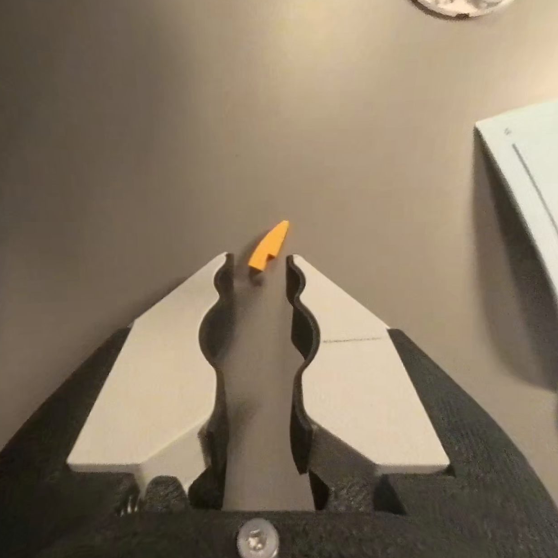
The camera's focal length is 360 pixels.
Judging by eye, pixel <413, 62> is 6.7in from the camera.
Seen from the camera, pixel <452, 61> lies at a depth of 6.6in.
Measured from the camera, pixel <315, 213> is 6.6in away.
Measured point to point, pixel <452, 61> and pixel <198, 142> are 4.7in apart.
In the real scene, pixel <216, 220> and pixel <413, 62> are separated by 4.5in, point to point.
Looking through the camera, pixel <243, 171> is about 6.7in away.
From where the picture was taken, pixel <216, 220> is about 6.6in away.
